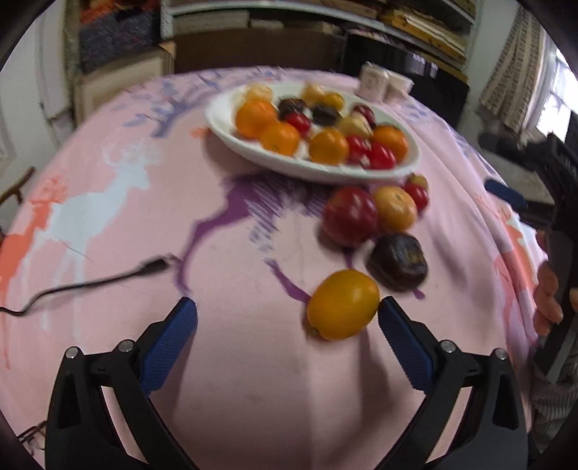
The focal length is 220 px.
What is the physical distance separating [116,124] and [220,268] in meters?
0.33

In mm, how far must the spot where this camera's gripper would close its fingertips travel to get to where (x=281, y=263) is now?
25

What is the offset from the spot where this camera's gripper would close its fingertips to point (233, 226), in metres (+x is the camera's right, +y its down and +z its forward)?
(-0.038, -0.044, 0.031)

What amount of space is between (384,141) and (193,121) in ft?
0.80

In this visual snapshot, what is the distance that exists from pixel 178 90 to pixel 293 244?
16.73 inches

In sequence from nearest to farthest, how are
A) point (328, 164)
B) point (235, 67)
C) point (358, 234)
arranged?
1. point (358, 234)
2. point (328, 164)
3. point (235, 67)

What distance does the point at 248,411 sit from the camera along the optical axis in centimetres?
8.9

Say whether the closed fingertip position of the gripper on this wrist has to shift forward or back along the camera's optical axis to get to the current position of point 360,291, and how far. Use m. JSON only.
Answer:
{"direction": "back", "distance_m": 0.023}

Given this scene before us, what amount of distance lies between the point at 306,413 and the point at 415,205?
187mm

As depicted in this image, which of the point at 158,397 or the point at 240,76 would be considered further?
the point at 240,76

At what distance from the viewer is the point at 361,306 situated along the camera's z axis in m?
0.10

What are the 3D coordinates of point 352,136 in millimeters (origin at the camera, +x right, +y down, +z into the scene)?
(68, -102, 200)

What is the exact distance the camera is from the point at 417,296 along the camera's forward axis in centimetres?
14.1

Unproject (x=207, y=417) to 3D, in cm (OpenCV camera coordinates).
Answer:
(-4.1, 9.5, 8.3)

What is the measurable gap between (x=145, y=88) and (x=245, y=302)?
0.57m

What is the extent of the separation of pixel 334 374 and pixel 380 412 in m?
0.04

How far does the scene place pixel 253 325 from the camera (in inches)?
4.74

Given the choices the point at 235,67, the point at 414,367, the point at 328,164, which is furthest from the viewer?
the point at 235,67

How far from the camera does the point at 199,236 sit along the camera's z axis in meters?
0.15

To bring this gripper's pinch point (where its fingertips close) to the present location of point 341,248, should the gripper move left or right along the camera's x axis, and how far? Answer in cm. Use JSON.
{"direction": "right", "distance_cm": 4.1}

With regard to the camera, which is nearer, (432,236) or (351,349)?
(351,349)

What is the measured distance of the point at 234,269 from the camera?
141mm

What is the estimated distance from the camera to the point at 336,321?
0.10m

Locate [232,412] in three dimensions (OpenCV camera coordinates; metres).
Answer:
(-0.028, 0.091, 0.088)

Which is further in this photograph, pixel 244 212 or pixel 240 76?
pixel 240 76

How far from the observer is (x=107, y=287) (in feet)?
0.38

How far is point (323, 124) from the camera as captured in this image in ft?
0.86
